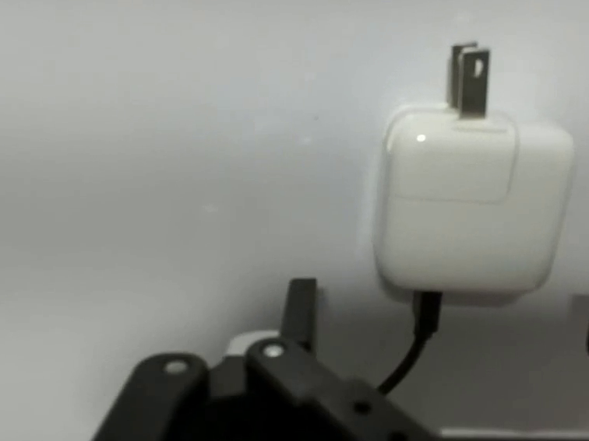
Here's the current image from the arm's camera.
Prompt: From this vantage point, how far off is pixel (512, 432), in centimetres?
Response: Approximately 19.8 cm

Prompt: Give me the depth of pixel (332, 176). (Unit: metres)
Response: Approximately 0.165 m

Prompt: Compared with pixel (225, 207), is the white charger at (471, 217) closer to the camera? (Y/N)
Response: Y

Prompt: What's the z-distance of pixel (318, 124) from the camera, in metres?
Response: Approximately 0.159 m

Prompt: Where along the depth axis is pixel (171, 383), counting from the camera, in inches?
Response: Approximately 4.2 in

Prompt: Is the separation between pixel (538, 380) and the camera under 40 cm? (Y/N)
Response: Y

